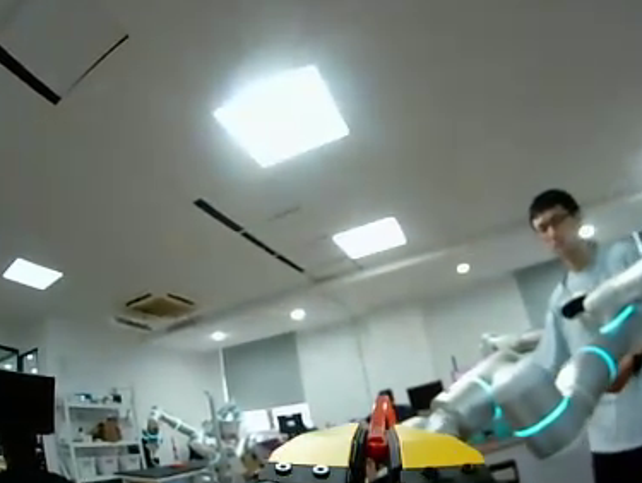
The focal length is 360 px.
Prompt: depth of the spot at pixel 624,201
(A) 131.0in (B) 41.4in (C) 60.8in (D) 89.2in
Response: A

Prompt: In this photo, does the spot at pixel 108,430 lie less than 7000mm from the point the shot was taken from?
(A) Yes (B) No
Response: A

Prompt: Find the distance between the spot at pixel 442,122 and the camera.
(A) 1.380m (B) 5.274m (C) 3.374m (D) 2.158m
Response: D

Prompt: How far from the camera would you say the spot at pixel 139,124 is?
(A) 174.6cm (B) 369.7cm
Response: A

